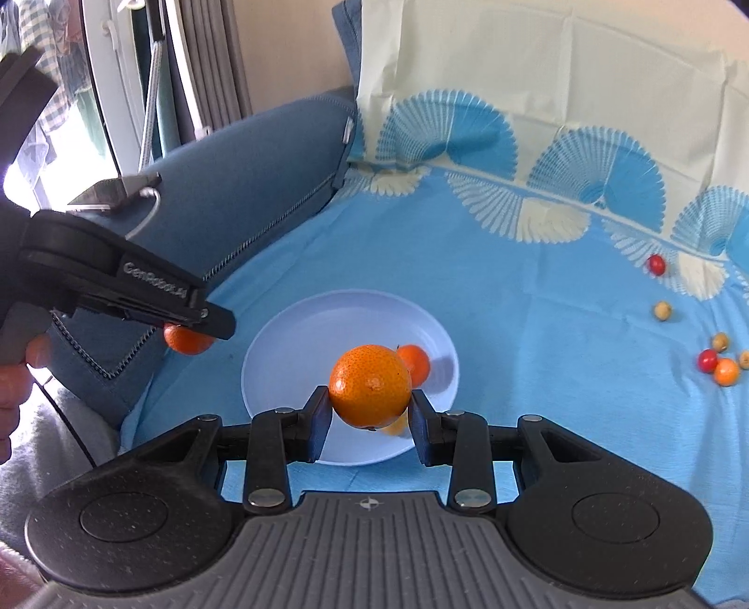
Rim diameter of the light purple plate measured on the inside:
183 millimeters
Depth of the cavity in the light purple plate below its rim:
19 millimeters
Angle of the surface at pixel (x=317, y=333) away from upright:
82°
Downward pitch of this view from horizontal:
44°
